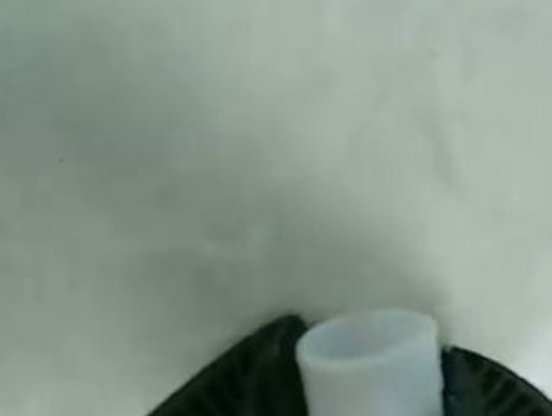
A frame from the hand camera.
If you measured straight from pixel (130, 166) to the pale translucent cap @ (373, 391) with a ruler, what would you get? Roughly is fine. Approx. 5 centimetres
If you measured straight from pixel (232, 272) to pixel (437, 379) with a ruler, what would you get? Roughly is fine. Approx. 4 centimetres
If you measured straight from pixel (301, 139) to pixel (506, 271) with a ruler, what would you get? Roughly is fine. Approx. 4 centimetres
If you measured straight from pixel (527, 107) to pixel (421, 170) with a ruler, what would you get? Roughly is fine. Approx. 2 centimetres
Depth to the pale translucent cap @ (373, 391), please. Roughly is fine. Approx. 11 centimetres
